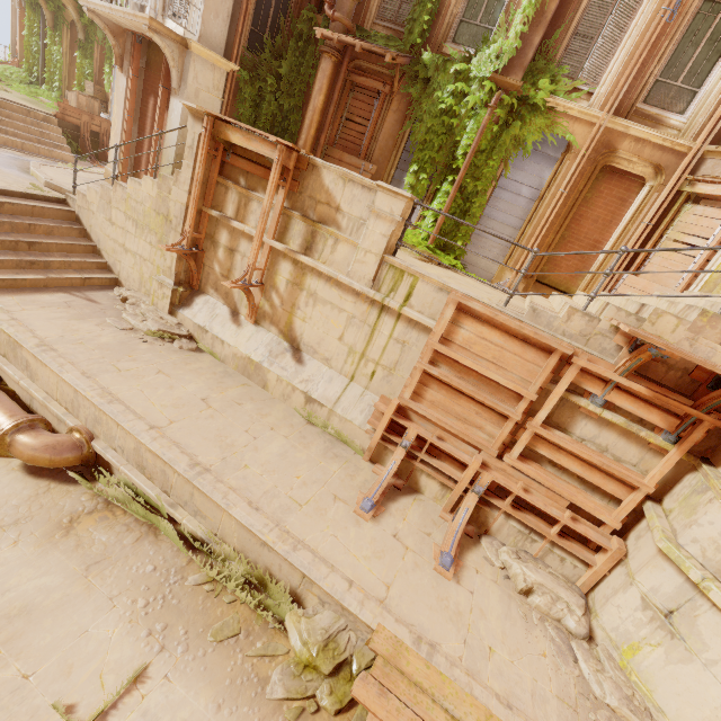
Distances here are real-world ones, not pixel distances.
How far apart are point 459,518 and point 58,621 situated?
5.43m

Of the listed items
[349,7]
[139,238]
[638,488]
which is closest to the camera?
[638,488]

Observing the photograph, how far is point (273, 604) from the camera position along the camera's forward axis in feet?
15.4

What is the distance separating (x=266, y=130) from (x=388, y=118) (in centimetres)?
376

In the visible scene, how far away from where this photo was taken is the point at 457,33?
9914 mm

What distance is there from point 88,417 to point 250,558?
355cm

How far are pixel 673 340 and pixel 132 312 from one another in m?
10.1

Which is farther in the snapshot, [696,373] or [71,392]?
[71,392]

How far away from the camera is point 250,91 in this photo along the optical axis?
419 inches

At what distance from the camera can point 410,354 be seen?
6.63 m

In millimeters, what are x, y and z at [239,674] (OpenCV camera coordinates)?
(-1349, 3495, 4016)

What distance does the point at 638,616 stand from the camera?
4801 millimetres

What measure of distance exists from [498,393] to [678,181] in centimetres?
769

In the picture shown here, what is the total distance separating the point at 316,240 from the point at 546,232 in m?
6.89

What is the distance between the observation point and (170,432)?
5715mm

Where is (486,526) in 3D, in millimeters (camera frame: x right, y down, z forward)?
(2201, 2911, 6316)

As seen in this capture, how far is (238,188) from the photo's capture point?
24.1 feet

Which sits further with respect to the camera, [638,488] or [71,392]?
[71,392]

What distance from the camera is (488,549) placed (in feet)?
19.8

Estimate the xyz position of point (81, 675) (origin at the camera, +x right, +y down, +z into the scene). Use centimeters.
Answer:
(-288, 325, 372)

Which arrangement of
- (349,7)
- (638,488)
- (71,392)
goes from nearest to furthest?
(638,488), (71,392), (349,7)

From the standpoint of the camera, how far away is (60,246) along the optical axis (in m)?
8.72

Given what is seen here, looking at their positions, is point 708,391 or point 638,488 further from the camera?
point 638,488
